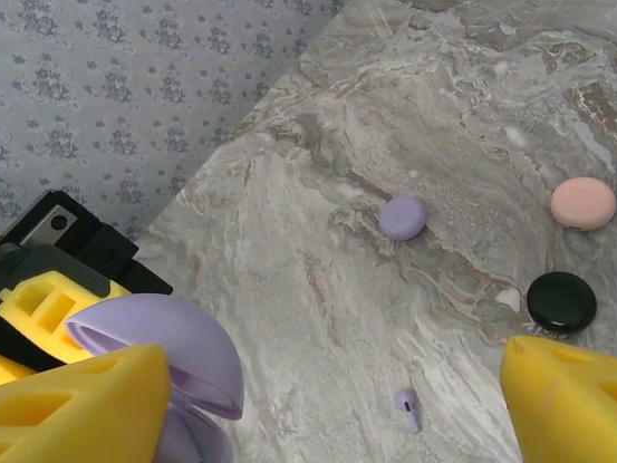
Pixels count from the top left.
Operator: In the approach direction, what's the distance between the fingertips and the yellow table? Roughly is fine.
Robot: Not in the image.
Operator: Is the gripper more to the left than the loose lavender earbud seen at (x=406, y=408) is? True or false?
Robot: True.
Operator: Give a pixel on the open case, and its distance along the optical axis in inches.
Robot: (x=190, y=336), 4in
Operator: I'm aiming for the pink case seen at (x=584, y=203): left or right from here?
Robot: Right.
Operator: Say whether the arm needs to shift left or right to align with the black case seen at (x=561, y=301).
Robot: Right.
